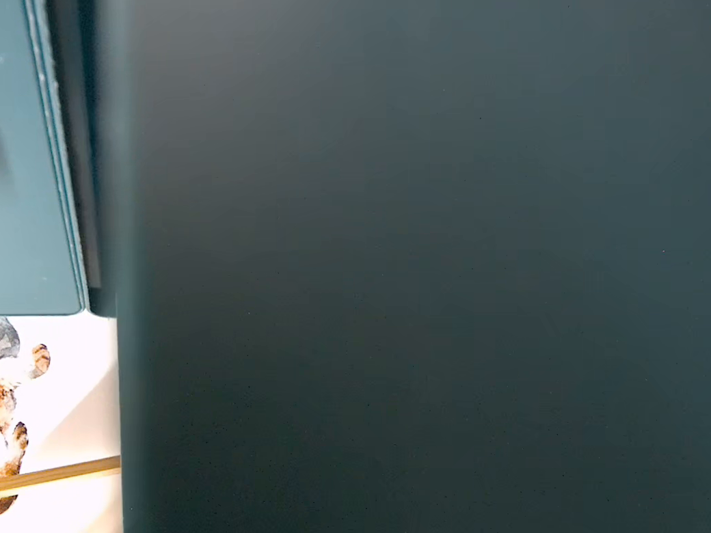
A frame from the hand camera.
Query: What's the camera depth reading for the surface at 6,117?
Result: Approximately 9.6 centimetres.
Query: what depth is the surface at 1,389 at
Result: Depth: 53.8 centimetres.
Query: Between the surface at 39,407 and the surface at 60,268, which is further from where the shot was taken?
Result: The more distant is the surface at 39,407.
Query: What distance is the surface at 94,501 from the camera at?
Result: 54.6 centimetres or so.
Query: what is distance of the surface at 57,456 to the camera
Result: Maybe 54.1 centimetres.
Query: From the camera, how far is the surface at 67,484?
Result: Around 53.8 centimetres.
